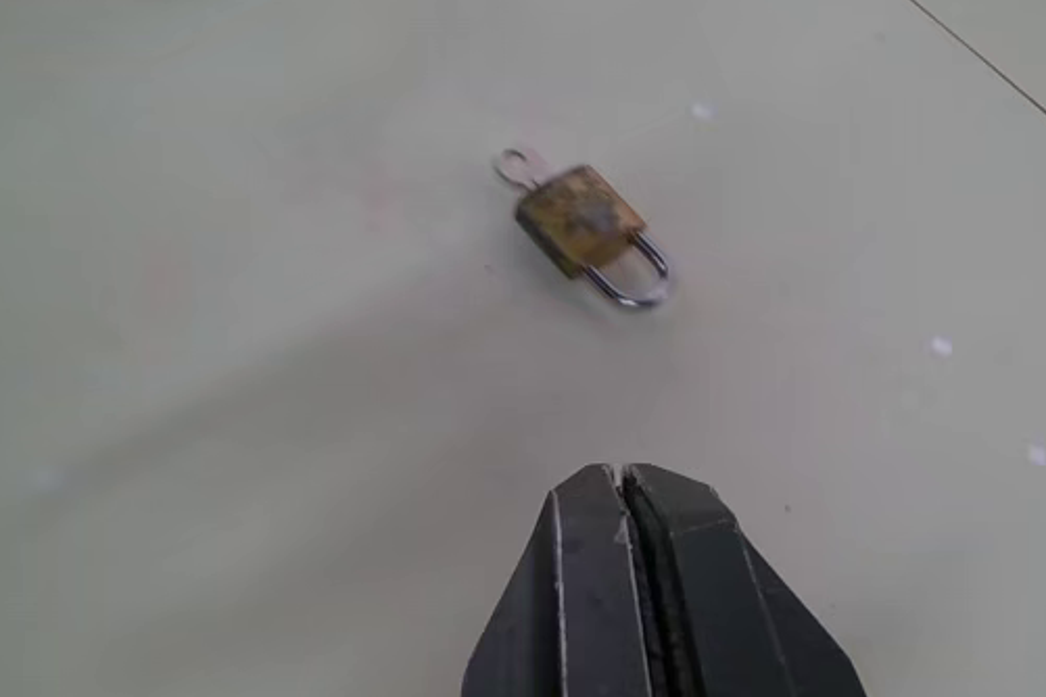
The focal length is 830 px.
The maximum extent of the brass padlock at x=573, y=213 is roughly 5.6 cm.
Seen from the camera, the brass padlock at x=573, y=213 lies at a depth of 19.7 cm.
